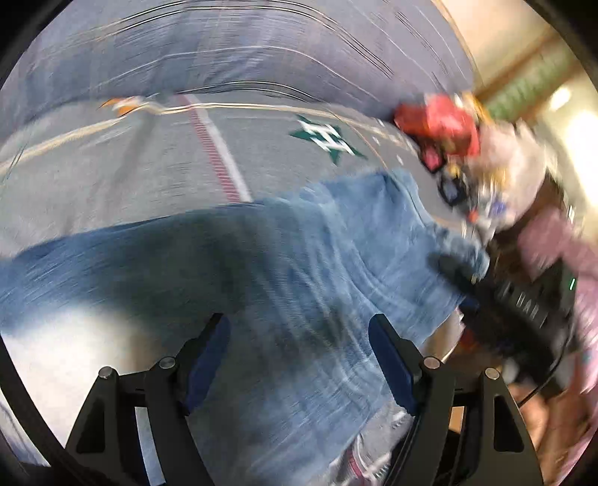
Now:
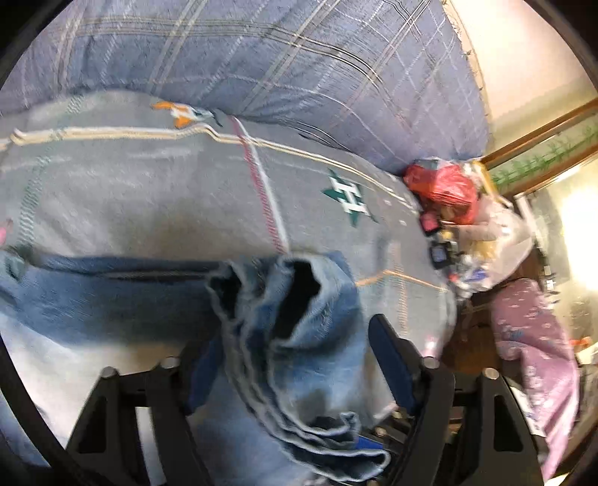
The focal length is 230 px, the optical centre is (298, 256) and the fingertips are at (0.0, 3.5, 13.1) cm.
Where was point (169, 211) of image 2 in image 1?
[112, 185]
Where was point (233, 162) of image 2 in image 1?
[176, 126]
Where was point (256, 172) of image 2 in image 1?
[203, 129]
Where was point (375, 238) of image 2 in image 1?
[365, 174]
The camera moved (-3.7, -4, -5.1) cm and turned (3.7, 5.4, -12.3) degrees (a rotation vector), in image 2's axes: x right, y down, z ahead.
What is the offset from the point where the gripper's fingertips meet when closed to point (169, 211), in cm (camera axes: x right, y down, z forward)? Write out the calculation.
In image 1: (112, 185)
Lens distortion: too large to triangulate
Estimated depth ≈ 16.4 cm
Right of the camera ≈ -10.5 cm
Down from the camera ≈ -3.7 cm
Offset = (right, down, depth) − fingertips = (-10.5, -3.7, 16.4) − (0.0, 3.5, 13.1) = (-10.5, -7.2, 3.3) cm
Between the fingers? no
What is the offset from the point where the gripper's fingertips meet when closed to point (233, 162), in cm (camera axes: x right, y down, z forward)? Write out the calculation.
In image 1: (176, 126)
Lens distortion: too large to triangulate
Estimated depth ≈ 22.7 cm
Right of the camera ≈ -7.1 cm
Down from the camera ≈ -10.2 cm
Offset = (right, down, depth) − fingertips = (-7.1, -10.2, 22.7) − (0.0, 3.5, 13.1) = (-7.1, -13.7, 9.6) cm
Between the fingers? no
